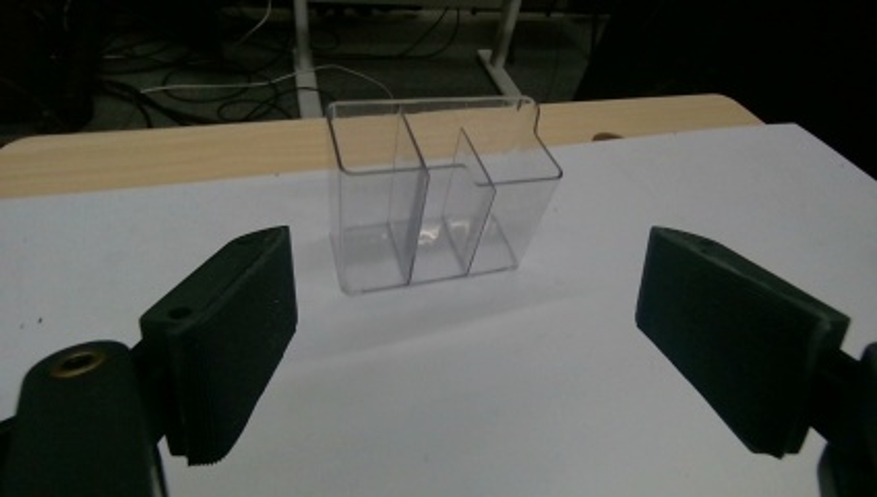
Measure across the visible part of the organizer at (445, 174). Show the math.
Actual span ≈ 11.5 cm
Edge pixels: (442, 100), (449, 278)
Span in pixels = √((449 − 442)² + (278 − 100)²) = 178 px
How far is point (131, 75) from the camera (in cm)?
137.9
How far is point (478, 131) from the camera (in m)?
0.285
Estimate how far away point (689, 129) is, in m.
0.520
